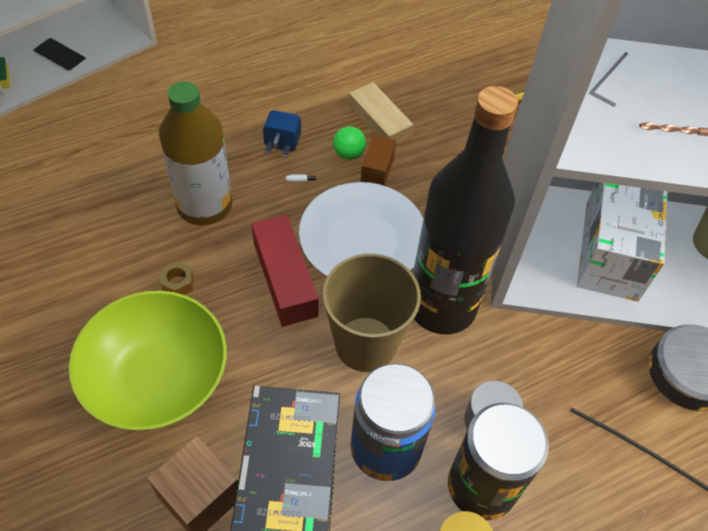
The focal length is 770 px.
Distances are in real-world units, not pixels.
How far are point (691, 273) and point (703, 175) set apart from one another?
244 mm

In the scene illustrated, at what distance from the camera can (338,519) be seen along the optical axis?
0.704 m

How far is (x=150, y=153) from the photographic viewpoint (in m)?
2.129

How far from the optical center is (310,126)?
972 millimetres

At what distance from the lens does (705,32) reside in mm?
718

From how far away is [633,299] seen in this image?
0.834 meters

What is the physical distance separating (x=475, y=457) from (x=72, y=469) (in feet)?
1.229

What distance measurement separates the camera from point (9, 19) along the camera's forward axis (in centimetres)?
203.0

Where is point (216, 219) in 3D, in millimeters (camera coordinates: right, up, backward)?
(-156, 52, -879)

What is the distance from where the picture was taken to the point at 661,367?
770 mm

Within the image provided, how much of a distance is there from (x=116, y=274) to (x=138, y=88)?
1.568m

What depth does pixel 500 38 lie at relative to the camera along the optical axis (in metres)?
2.458

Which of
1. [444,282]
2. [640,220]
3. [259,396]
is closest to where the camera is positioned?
[259,396]

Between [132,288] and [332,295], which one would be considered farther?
[132,288]

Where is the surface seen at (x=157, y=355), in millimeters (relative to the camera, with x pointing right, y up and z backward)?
(-198, -91, -783)

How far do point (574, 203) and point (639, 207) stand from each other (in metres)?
0.106

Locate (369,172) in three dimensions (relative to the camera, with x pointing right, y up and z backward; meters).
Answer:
(0.018, 0.109, -0.899)

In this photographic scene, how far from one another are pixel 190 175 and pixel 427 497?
1.315 ft

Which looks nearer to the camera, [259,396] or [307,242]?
[259,396]

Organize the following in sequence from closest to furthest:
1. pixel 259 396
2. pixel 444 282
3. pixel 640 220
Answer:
pixel 259 396, pixel 444 282, pixel 640 220

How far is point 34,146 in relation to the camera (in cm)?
212.5

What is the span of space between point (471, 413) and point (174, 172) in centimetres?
39.0

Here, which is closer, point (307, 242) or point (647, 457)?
point (647, 457)
